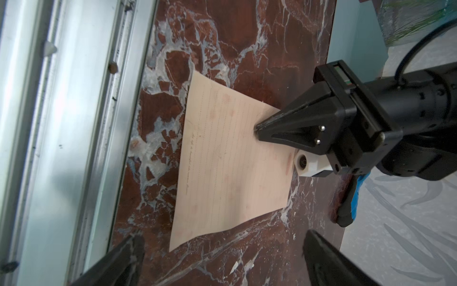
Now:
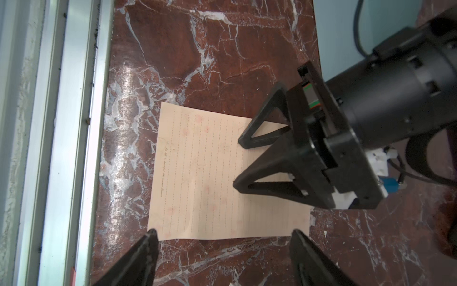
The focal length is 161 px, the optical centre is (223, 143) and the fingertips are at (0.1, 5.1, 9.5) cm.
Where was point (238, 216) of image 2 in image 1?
[247, 201]
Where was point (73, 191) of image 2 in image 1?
[86, 177]
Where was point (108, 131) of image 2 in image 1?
[147, 94]
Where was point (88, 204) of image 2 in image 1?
[110, 196]
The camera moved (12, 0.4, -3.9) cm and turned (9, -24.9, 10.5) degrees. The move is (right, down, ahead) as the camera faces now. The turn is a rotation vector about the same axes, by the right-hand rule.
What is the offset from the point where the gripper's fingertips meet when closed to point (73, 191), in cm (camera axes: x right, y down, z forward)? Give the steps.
Same point in image 1: (86, 177)
Lens distortion: small
With the camera's turn undone = (86, 177) rotated by (-9, 24.9, -10.5) degrees = (183, 210)
Shift in x = 183 - 73 = 110 px
Pixels from centre = 183 - 223 = -40 px
Depth = (focal length × move right - pixels from centre × move ahead) / shift = (161 × 12 - (-40) × (-3.9)) / 110 = (1932 - 156) / 110 = 1776 / 110 = 16.1 cm
Right of the camera ≈ -15.0 cm
Down from the camera ≈ 4.5 cm
Offset = (right, down, depth) - fingertips = (-15.0, 4.5, 16.1) - (0.1, 5.1, 9.5) = (-15.1, -0.6, 6.6) cm
Is that point where the fingertips would close? no
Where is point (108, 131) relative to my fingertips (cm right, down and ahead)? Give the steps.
Same point in image 1: (147, 94)
Lens distortion: small
With the camera's turn undone = (147, 94) rotated by (-9, 24.9, -10.5) degrees = (218, 131)
Shift in x = 218 - 108 = 110 px
Pixels from centre = 218 - 223 = -5 px
Depth = (focal length × move right - pixels from centre × move ahead) / shift = (161 × 12 - (-5) × (-3.9)) / 110 = (1932 - 19.5) / 110 = 1912.5 / 110 = 17.4 cm
Right of the camera = (x - centre x) × depth / focal length = (108 - 223) × 17.4 / 161 = -12.4 cm
Down from the camera = (y - centre y) × depth / focal length = (131 - 143) × 17.4 / 161 = -1.3 cm
Offset = (right, down, depth) - fingertips = (-12.4, -1.3, 17.4) - (0.1, 5.1, 9.5) = (-12.5, -6.4, 7.9) cm
Is that point where the fingertips would close? no
